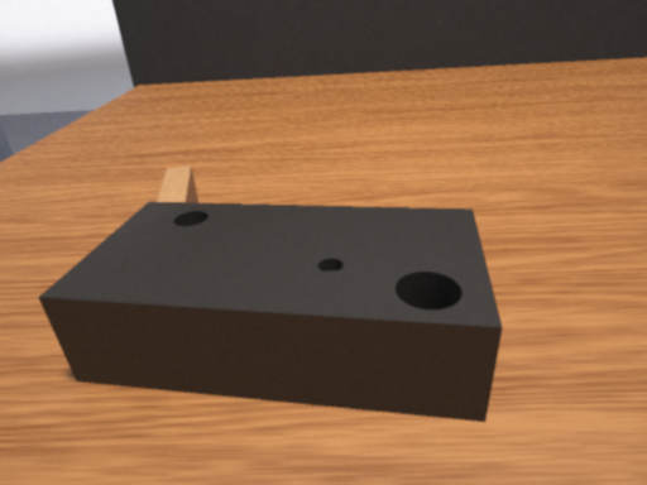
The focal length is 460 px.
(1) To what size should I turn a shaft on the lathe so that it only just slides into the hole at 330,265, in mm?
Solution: 13
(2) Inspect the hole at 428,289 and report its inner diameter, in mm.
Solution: 29
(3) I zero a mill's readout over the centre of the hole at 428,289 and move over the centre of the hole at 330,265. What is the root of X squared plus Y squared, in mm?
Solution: 48
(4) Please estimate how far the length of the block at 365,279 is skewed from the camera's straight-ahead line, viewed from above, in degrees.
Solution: 79
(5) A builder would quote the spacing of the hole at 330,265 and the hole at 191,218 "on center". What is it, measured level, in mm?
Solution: 102
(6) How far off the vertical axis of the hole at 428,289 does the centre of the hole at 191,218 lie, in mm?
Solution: 150
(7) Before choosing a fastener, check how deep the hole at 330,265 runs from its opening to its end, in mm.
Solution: 7
